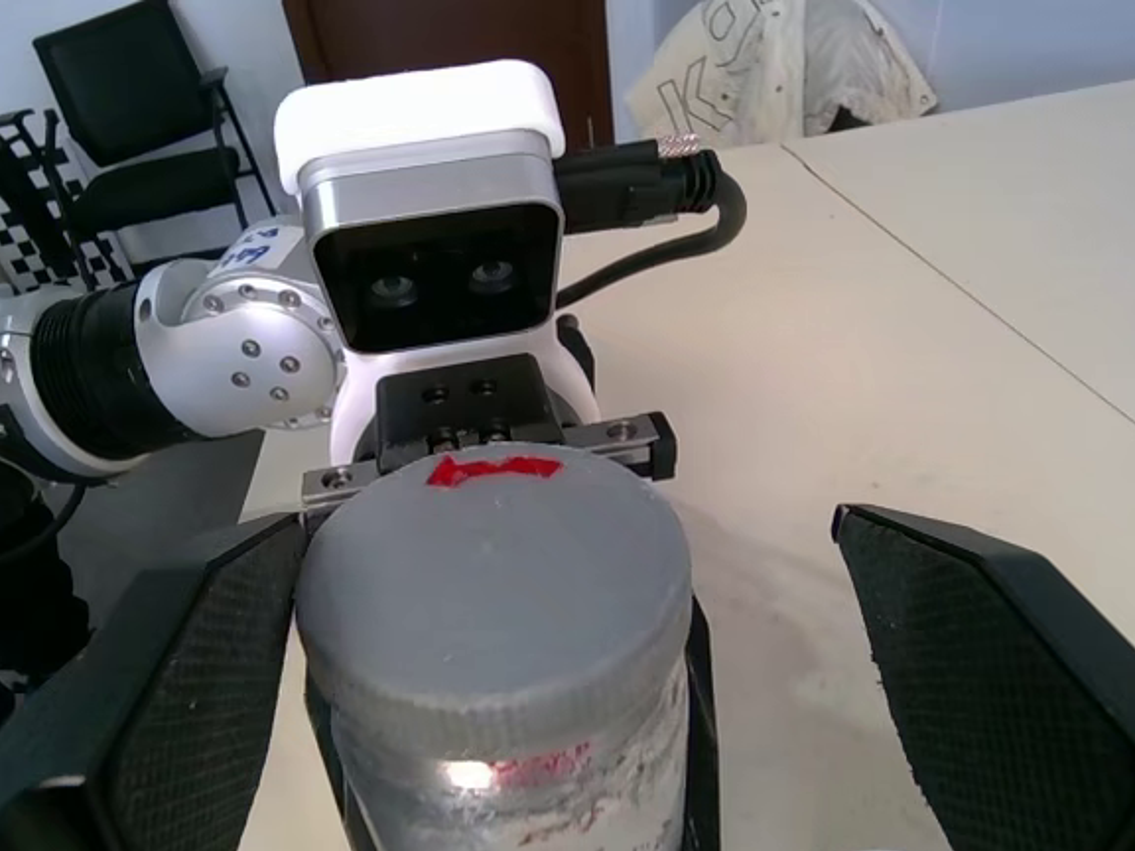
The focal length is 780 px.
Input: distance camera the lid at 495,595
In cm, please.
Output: 8.8 centimetres or so.
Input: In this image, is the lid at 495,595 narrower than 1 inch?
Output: No
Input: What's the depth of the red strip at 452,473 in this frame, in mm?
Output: Depth: 108 millimetres.
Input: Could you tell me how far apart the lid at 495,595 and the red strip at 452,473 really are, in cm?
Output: Straight line: 2.5 centimetres.
